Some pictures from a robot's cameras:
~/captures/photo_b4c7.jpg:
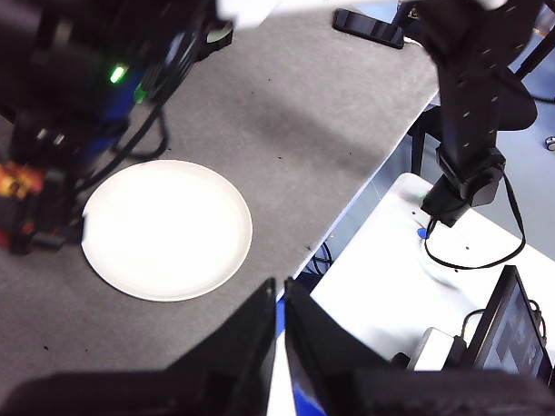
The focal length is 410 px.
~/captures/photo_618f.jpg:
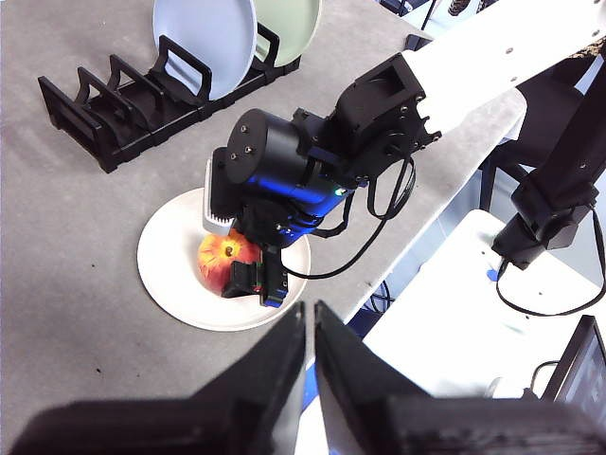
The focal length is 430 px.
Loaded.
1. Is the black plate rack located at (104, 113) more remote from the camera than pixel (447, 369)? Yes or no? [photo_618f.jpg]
yes
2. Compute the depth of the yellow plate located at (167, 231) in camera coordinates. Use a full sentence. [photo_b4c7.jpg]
The yellow plate located at (167, 231) is at a depth of 0.513 metres.
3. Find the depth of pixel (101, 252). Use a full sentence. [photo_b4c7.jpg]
The depth of pixel (101, 252) is 0.474 metres.
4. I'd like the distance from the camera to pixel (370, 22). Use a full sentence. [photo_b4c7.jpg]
The distance from the camera to pixel (370, 22) is 0.893 metres.
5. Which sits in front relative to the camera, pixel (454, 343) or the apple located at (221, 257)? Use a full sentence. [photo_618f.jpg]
Of the two, pixel (454, 343) and the apple located at (221, 257), the one nearest the camera is the apple located at (221, 257).
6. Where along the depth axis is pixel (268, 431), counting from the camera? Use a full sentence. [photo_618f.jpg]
Pixel (268, 431) sits 0.076 metres from the camera.
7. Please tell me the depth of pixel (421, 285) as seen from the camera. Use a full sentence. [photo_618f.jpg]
Seen from the camera, pixel (421, 285) lies at a depth of 0.558 metres.
